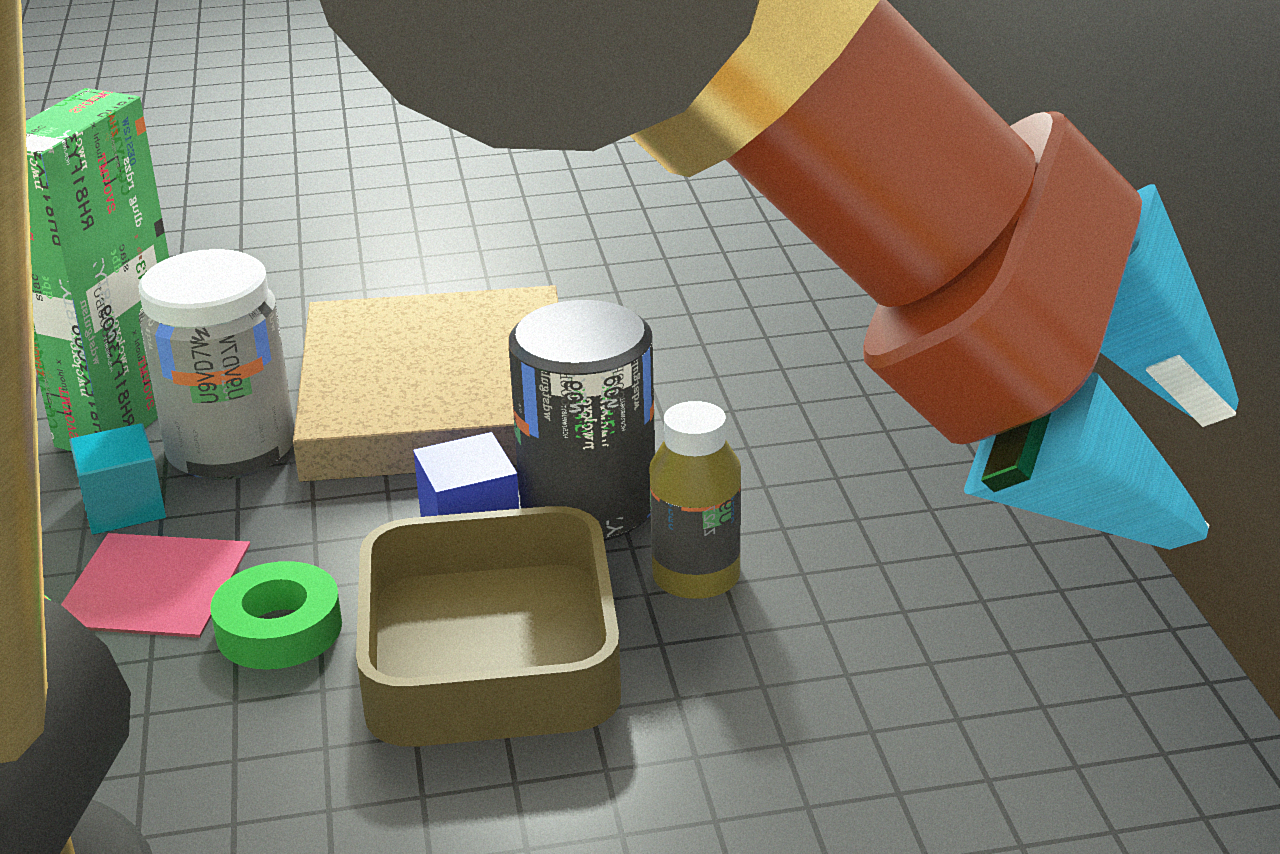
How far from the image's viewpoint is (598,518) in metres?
0.939

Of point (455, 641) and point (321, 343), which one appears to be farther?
point (321, 343)

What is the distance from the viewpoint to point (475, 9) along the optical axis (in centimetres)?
39.5

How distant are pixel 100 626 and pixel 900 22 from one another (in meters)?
0.598

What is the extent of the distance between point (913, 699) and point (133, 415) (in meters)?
0.489

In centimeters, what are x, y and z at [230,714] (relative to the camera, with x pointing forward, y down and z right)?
(84.2, 13.5, -19.2)

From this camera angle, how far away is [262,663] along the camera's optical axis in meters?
0.868

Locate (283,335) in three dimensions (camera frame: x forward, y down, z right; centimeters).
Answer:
(115.3, -5.9, -22.8)

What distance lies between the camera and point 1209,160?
1.023 meters

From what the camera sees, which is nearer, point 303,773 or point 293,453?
point 303,773

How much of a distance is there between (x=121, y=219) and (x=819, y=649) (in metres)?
0.456

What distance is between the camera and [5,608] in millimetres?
592

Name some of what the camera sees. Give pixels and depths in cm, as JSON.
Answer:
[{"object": "box", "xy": [405, 378], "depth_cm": 104.7}]

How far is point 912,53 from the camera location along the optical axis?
44.0 cm

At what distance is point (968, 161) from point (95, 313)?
2.206ft

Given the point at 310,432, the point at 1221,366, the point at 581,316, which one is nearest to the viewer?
the point at 1221,366

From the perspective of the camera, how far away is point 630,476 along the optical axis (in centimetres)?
93.5

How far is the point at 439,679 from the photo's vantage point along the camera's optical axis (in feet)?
2.639
